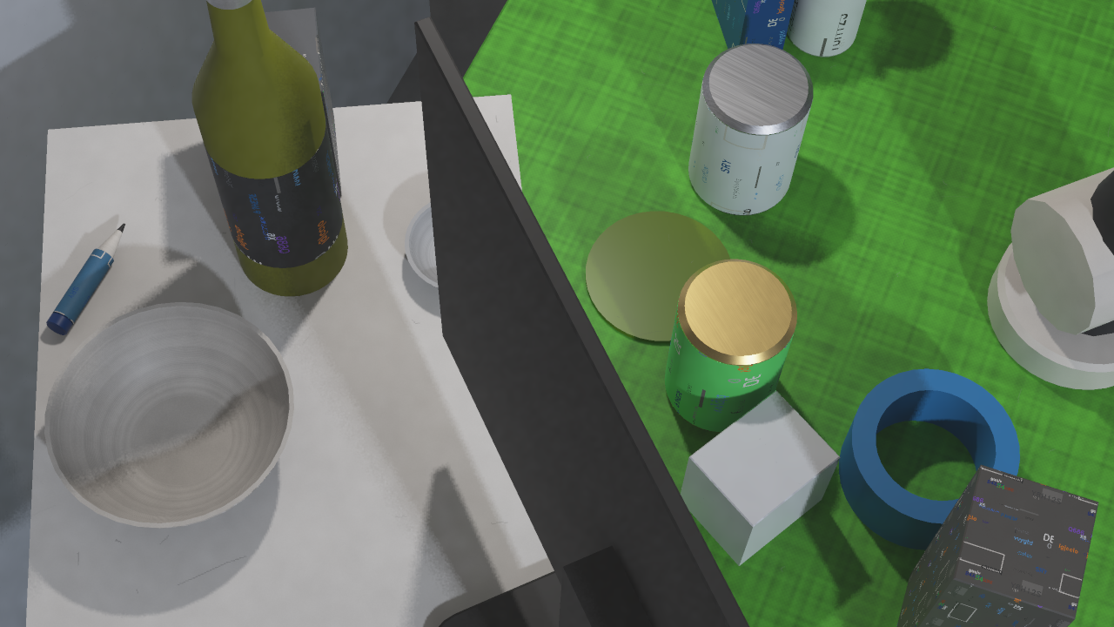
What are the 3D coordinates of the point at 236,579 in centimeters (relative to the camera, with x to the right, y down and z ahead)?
(-20.2, 16.8, 103.6)

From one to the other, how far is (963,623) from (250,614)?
1.419 feet

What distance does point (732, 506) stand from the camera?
3.262 ft

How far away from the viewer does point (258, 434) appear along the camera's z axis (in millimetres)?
1070

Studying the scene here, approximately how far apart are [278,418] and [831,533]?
36.4cm

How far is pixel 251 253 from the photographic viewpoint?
3.572ft

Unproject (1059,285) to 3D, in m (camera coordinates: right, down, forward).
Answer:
(0.318, -0.018, 1.041)

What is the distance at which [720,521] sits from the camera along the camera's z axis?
1.028 m

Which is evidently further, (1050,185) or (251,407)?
(1050,185)

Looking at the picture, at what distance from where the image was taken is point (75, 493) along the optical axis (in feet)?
3.308

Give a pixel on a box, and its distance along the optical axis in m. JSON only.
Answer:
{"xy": [1003, 557], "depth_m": 0.862}

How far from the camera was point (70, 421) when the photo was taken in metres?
1.051

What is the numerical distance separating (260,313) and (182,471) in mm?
125

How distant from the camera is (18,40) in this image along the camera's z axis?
4.281ft

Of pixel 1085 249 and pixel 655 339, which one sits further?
pixel 655 339

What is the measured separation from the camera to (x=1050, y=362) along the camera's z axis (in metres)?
1.090

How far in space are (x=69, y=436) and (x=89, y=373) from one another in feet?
0.147

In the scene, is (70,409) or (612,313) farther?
(612,313)
